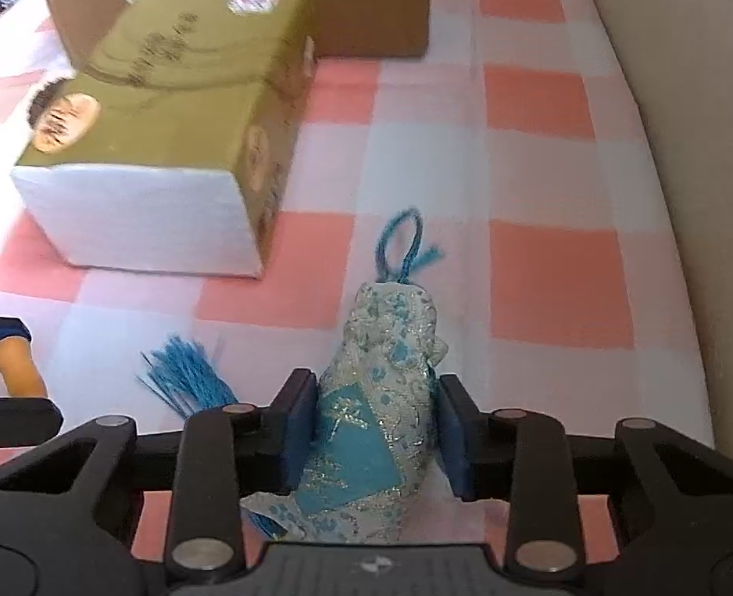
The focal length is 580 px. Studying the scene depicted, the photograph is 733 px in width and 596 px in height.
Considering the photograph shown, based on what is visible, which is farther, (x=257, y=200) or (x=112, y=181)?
(x=257, y=200)

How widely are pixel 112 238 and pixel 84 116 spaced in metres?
0.05

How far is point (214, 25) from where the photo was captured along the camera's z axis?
222 millimetres

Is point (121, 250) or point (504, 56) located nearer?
point (121, 250)

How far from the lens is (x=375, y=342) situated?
0.14 meters

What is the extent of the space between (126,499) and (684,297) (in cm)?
21.1

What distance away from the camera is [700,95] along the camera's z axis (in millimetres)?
212

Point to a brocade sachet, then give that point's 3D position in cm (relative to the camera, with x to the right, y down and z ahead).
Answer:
(373, 420), at (0.1, 2.8, 12.9)

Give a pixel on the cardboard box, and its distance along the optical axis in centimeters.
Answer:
(364,4), 26.8 centimeters

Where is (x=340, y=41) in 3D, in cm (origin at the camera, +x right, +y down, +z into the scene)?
(-1.5, -13.6, 28.9)

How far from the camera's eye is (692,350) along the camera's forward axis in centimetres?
19.6

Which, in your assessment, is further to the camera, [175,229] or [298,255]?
[298,255]

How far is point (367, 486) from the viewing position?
4.87 inches

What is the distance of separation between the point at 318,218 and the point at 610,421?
0.14 m

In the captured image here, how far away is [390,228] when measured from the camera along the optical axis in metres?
0.23

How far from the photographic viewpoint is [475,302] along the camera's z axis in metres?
0.21

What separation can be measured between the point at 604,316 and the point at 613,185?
72mm

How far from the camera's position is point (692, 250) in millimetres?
222

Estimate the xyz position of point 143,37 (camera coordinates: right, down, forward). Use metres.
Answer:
(-0.098, -0.112, 0.222)
